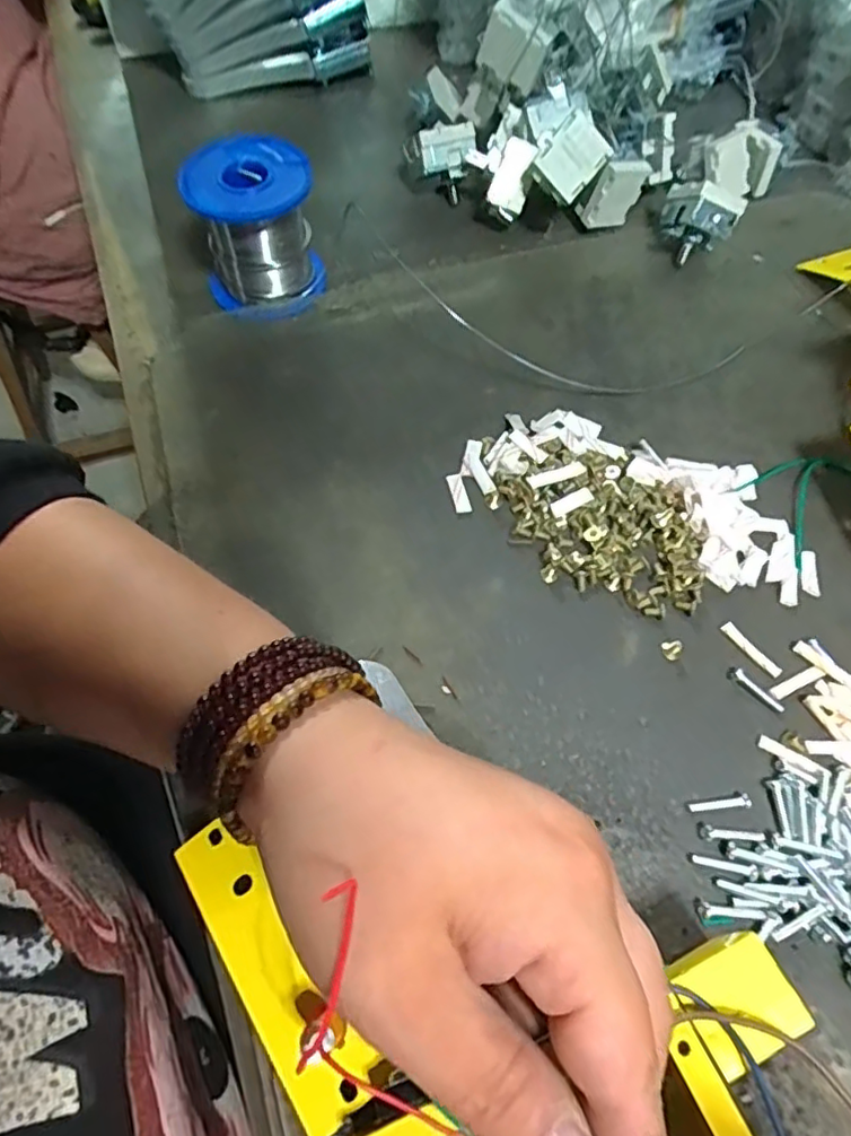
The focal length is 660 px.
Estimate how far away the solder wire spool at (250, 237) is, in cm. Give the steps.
Edge pixels: (250, 134), (250, 316)
Actual size: about 9.5 cm
Apparent size = 316 - 134 = 182 px
Distance = focal length * actual size / apparent size = 660 * 9.5 / 182 = 34.5 cm
